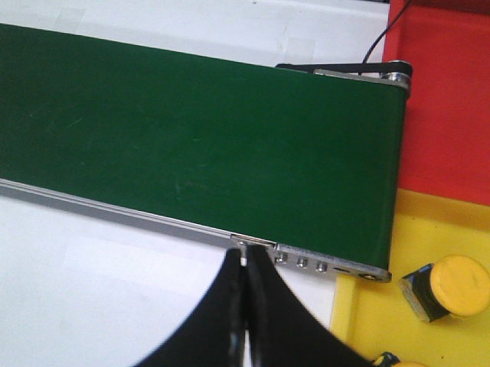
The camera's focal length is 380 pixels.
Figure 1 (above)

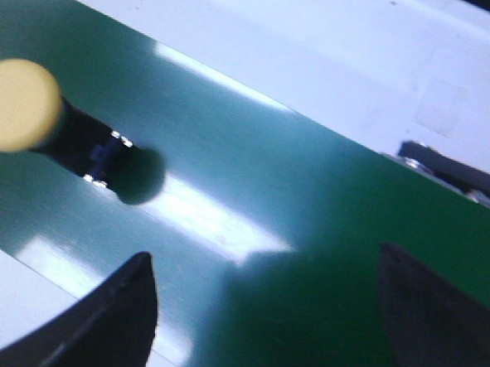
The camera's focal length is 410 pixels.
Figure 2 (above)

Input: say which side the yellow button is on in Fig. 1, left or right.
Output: right
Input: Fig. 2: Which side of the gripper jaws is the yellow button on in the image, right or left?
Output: left
